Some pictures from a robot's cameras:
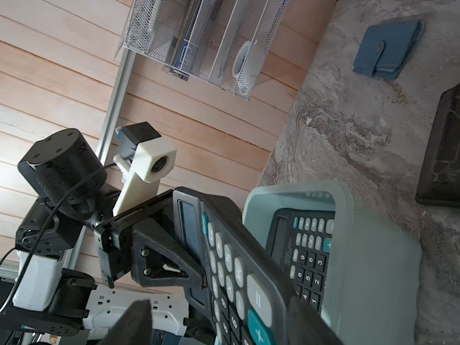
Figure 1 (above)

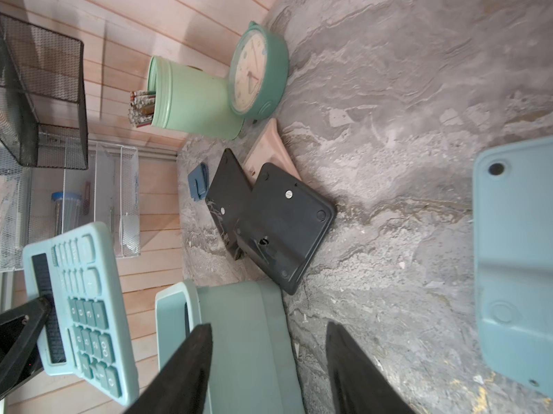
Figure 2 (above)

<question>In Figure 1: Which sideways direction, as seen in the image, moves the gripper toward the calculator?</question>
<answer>right</answer>
